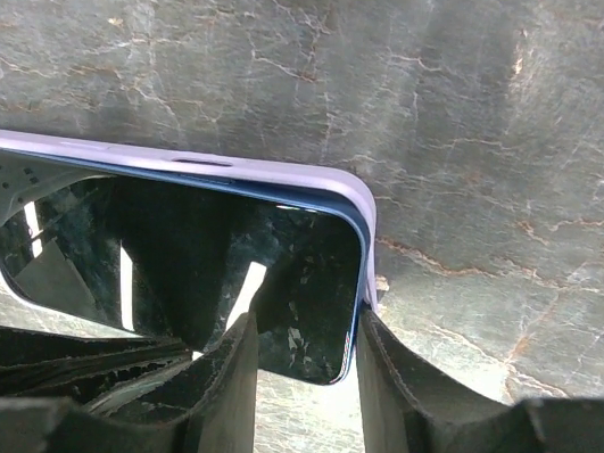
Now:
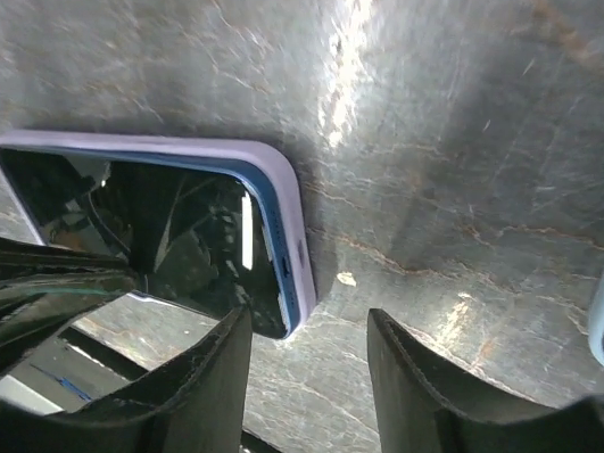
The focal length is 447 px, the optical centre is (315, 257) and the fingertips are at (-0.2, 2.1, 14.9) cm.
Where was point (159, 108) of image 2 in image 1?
[170, 98]
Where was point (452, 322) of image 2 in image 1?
[489, 321]
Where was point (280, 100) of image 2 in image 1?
[329, 91]
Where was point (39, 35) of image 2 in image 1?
[6, 5]
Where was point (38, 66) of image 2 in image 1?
out of view
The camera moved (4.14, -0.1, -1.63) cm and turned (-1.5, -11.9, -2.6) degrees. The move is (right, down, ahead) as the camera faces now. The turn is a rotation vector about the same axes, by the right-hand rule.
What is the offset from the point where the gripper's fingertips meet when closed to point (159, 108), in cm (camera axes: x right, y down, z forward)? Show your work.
In image 1: (170, 98)
Lens distortion: small
Without the rotation = (170, 98) rotated by (1.5, 11.9, 2.6) degrees = (274, 88)
Parallax in x = 274 − 159 = 115 px
Pixels from centre = 274 − 315 = -41 px
Depth = (focal length × move right − pixels from centre × move ahead) ÷ parallax = (447 × 4.14 − (-41) × (-1.63)) ÷ 115 = (1850.58 − 66.83) ÷ 115 = 1783.75 ÷ 115 = 15.5 cm
Right of the camera = (x − centre x) × depth ÷ focal length = (159 − 315) × 15.5 ÷ 447 = -5.4 cm
Down from the camera = (y − centre y) × depth ÷ focal length = (108 − 257) × 15.5 ÷ 447 = -5.2 cm
Offset = (right, down, depth) − fingertips = (-5.4, -5.2, 15.5) − (-0.2, 2.1, 14.9) = (-5.2, -7.3, 0.6) cm
Is that point where the fingertips would close? no
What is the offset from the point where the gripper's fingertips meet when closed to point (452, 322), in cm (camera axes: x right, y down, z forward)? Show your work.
In image 1: (489, 321)
Lens distortion: small
Without the rotation = (489, 321) rotated by (1.5, 11.9, 2.6) degrees = (603, 326)
Parallax in x = 603 − 452 = 151 px
Pixels from centre = 603 − 315 = 288 px
Depth = (focal length × move right − pixels from centre × move ahead) ÷ parallax = (447 × 4.14 − 288 × (-1.63)) ÷ 151 = (1850.58 − (-469.44)) ÷ 151 = 2320.02 ÷ 151 = 15.4 cm
Right of the camera = (x − centre x) × depth ÷ focal length = (452 − 315) × 15.4 ÷ 447 = 4.7 cm
Down from the camera = (y − centre y) × depth ÷ focal length = (322 − 257) × 15.4 ÷ 447 = 2.2 cm
Offset = (right, down, depth) − fingertips = (4.7, 2.2, 15.4) − (-0.2, 2.1, 14.9) = (4.9, 0.1, 0.5) cm
Is that point where the fingertips would close? maybe
